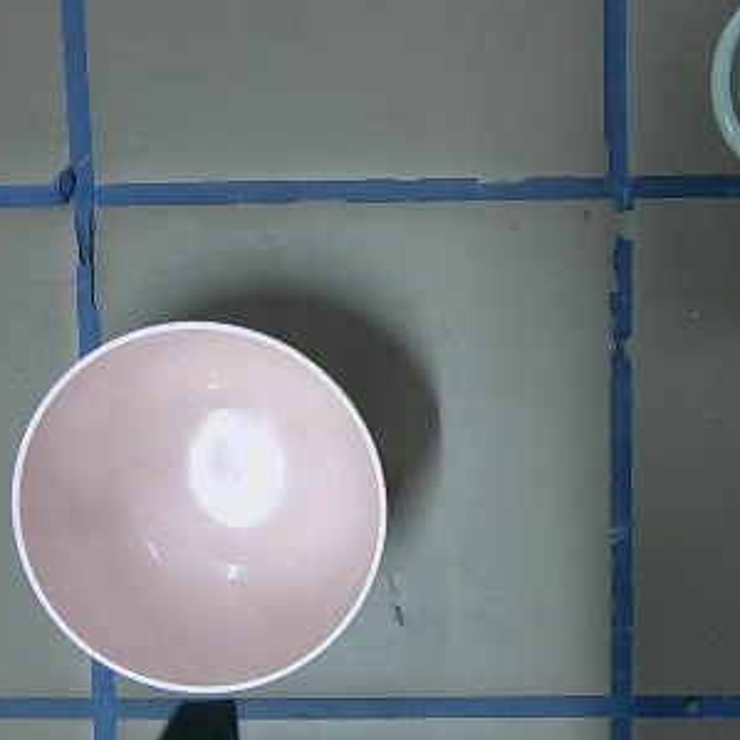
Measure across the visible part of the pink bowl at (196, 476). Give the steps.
True size ≈ 14.6 cm
Edges: (13, 507), (384, 507)
Size in pixels = 384 − 13 = 371 px
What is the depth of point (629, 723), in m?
0.530
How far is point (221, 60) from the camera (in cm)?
50.7
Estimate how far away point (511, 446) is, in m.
0.520
